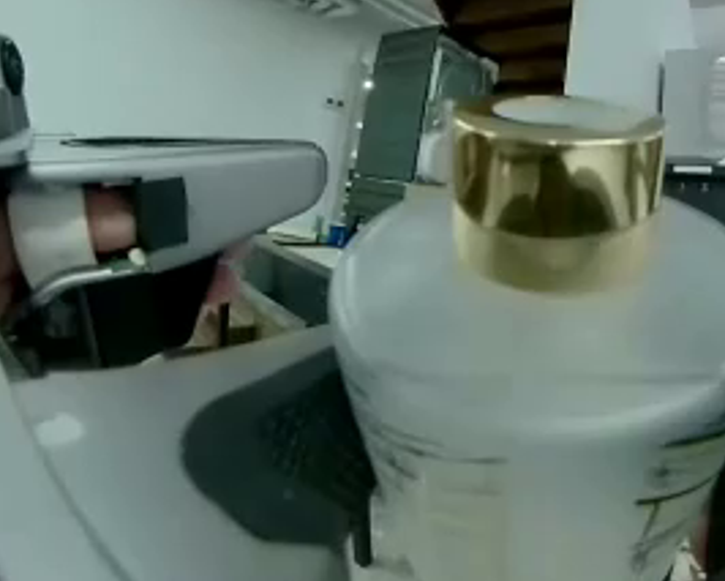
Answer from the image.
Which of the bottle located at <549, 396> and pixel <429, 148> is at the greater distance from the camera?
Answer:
Comparing how far the bottle located at <549, 396> and pixel <429, 148> are from the camera, the farther is pixel <429, 148>.
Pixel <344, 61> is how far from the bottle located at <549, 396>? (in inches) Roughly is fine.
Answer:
Measured in 3D, the distance from the bottle located at <549, 396> to pixel <344, 61> is 159 in.
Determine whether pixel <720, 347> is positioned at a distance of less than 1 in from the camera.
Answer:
no
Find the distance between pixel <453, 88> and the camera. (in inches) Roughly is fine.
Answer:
Along the camera's viewing axis, pixel <453, 88> is 77 in out.
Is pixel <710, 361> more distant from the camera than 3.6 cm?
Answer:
yes
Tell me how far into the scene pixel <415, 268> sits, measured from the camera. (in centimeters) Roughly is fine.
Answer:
From the lens, pixel <415, 268> is about 9 cm away.
